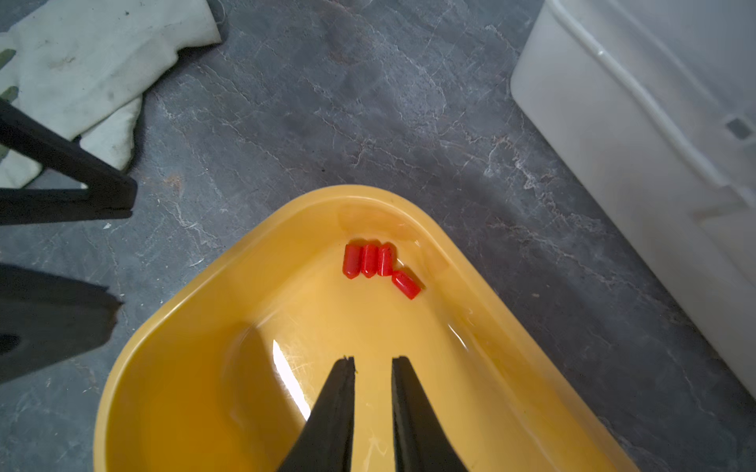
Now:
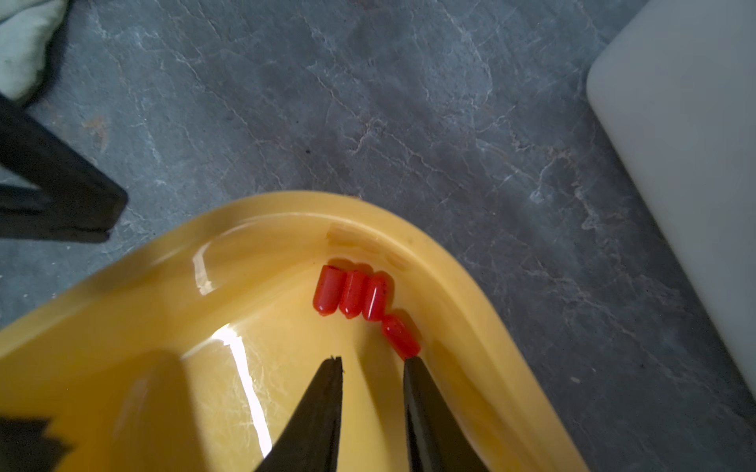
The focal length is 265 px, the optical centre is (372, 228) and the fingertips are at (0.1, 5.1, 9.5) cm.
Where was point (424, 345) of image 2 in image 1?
[424, 288]
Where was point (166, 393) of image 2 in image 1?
[250, 351]
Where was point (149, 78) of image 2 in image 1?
[205, 140]
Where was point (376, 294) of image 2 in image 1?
[385, 257]
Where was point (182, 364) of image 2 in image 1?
[258, 330]
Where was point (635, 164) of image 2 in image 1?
[551, 137]
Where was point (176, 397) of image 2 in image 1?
[258, 352]
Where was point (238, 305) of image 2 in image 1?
[289, 283]
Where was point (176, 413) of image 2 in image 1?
[259, 363]
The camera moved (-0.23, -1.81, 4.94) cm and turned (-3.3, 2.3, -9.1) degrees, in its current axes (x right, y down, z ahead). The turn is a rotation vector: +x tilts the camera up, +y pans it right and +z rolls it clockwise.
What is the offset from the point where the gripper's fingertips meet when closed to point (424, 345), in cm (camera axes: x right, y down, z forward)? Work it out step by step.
Same point in image 1: (424, 288)
Lens distortion: small
Without the rotation = (424, 288) rotated by (3.3, -2.3, 9.1) degrees = (404, 278)
Parallax in y = 278 - 345 = -67 px
Pixels from centre = 278 - 228 = 50 px
Depth = (focal length * move down - pixels from centre * move ahead) / parallax = (265 * (-1.81) - 50 * 4.94) / (-67) = (-479.65 - 247) / (-67) = -726.65 / (-67) = 10.8 cm
Right of the camera: about 2.2 cm
Down from the camera: about 4.5 cm
From the fingertips = (right, down, depth) - fingertips = (2.2, 4.5, 10.8) - (0.1, 5.1, 9.5) = (2.1, -0.6, 1.3) cm
Between the fingers? no
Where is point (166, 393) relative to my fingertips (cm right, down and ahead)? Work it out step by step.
Same point in image 1: (250, 351)
Lens distortion: small
Without the rotation = (250, 351) rotated by (3.3, -2.3, 9.1) degrees = (223, 314)
Parallax in y = 314 - 393 = -79 px
Pixels from centre = 314 - 228 = 86 px
Depth = (focal length * move down - pixels from centre * move ahead) / parallax = (265 * (-1.81) - 86 * 4.94) / (-79) = (-479.65 - 424.84) / (-79) = -904.49 / (-79) = 11.4 cm
Right of the camera: about -8.9 cm
Down from the camera: about 6.6 cm
From the fingertips = (right, down, depth) - fingertips = (-8.9, 6.6, 11.4) - (0.1, 5.1, 9.5) = (-9.0, 1.5, 1.9) cm
Between the fingers? no
